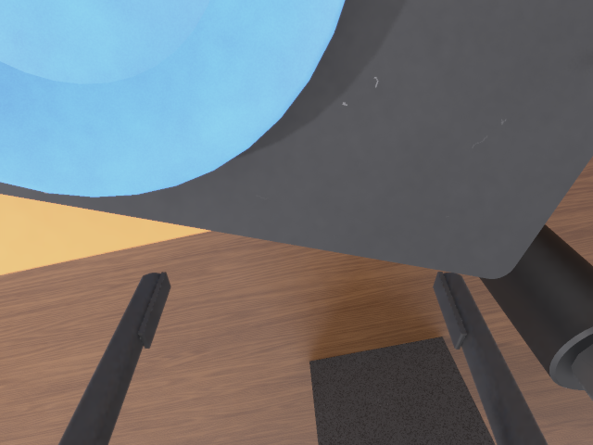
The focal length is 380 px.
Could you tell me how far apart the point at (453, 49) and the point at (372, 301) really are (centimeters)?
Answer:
125.6 centimeters.
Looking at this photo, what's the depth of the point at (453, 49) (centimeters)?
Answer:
19.4 centimeters.
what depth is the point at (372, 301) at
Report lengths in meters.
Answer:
1.375 meters.
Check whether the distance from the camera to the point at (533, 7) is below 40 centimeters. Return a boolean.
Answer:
True
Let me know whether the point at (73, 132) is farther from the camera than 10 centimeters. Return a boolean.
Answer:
True
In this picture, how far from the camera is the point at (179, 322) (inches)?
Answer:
54.0 inches.
